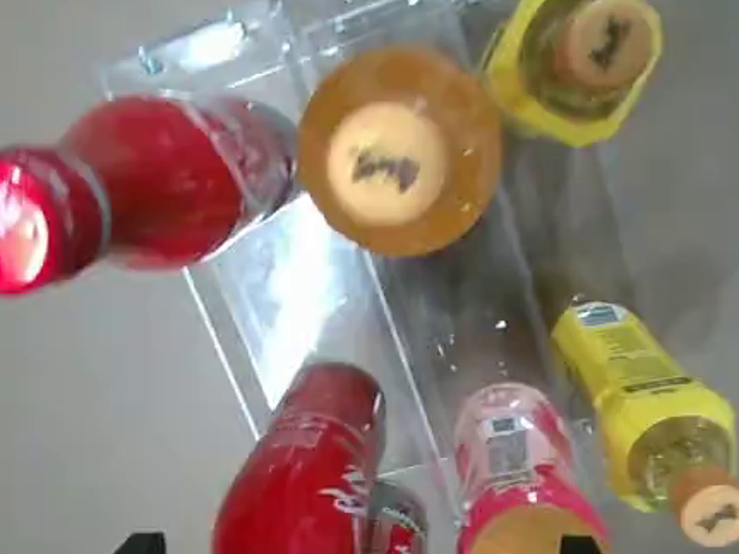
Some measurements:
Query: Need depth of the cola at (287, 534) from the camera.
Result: 204 mm
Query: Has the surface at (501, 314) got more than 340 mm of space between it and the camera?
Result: yes
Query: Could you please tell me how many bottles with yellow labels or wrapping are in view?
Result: There are two yellow bottles in view.
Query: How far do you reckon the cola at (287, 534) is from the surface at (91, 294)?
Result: 347 mm
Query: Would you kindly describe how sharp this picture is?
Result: The picture is rather blurry, with little fine detail.
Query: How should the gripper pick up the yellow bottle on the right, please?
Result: Gently around its body, without squeezing hard.
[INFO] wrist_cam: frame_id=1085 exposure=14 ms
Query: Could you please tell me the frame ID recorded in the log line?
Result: Frame ID 1085
